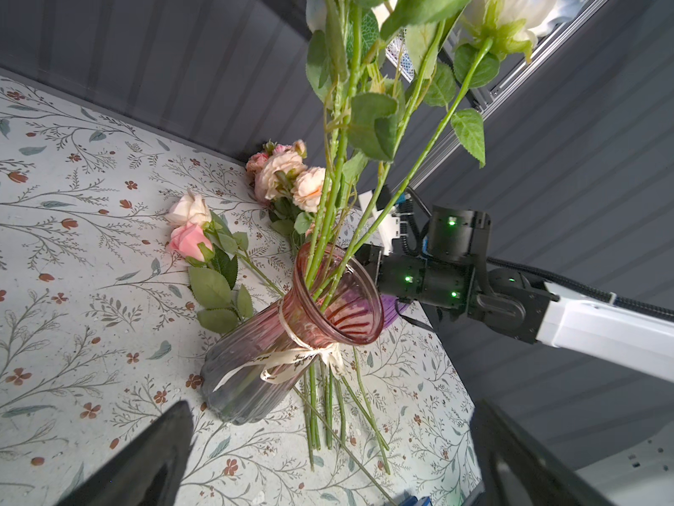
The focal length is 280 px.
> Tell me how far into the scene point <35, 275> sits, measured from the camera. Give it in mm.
about 287 millimeters
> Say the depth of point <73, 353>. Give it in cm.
about 27.2 centimeters
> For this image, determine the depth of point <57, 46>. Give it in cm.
about 42.1 centimeters
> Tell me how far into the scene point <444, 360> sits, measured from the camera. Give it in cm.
about 74.3 centimeters
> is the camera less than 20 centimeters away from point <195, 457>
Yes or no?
no
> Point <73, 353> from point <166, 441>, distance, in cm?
about 29.0 centimeters
